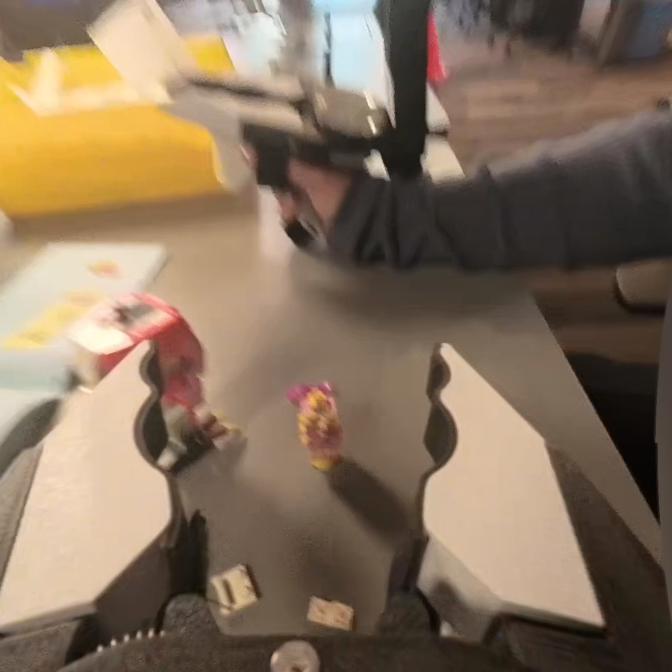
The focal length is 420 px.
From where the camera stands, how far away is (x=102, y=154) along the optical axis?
0.442 metres

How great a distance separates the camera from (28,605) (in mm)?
52

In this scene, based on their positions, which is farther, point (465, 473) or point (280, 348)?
point (280, 348)

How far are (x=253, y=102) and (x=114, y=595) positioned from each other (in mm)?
340

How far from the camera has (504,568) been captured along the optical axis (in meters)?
0.064

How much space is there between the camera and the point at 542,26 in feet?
13.710

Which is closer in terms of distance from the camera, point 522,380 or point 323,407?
point 323,407

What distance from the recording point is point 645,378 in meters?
0.365

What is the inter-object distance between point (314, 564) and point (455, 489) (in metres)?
0.128

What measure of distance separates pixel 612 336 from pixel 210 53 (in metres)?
1.273

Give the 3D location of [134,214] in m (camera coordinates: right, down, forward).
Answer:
(-0.225, -0.131, 0.466)

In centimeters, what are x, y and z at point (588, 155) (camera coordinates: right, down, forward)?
(17.7, -12.4, 33.1)

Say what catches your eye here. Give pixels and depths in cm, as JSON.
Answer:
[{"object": "grey table", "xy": [288, 295], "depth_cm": 34.0}]

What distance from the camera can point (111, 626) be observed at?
0.054 m

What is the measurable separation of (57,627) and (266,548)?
0.145 m

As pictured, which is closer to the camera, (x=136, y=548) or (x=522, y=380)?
(x=136, y=548)

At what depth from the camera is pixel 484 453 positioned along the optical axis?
0.088m

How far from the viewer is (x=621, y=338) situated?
1.306 m
